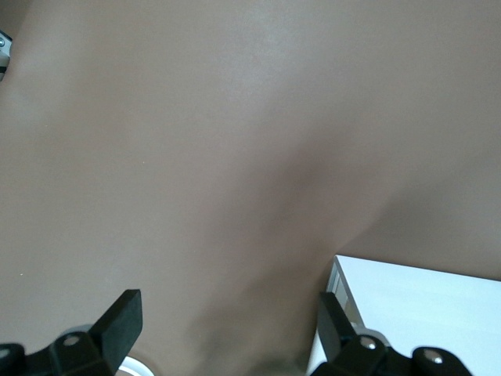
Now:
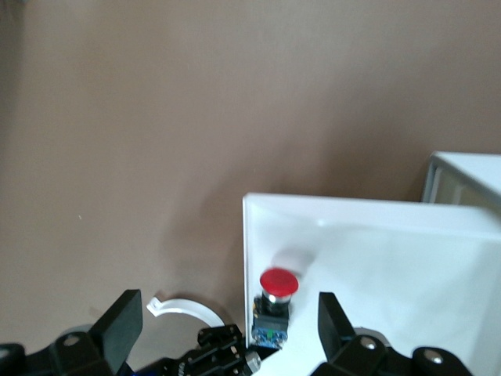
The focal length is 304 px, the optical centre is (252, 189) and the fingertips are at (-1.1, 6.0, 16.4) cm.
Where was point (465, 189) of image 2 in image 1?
[348, 300]
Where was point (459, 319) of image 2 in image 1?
out of view
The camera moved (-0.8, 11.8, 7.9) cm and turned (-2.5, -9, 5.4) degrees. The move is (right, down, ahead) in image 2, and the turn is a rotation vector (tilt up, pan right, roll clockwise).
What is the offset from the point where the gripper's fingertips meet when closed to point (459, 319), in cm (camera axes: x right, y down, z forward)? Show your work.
Same point in image 1: out of view, so can't triangulate
Depth by eye ≈ 28.8 cm
Right of the camera ≈ 19.9 cm
Down from the camera ≈ 12.6 cm
From the fingertips = (right, down, depth) - fingertips = (19.9, 12.6, 28.8) - (-1.1, 6.0, 16.4) = (21.0, 6.6, 12.4) cm
If I closed now, would that point be between the fingertips? no
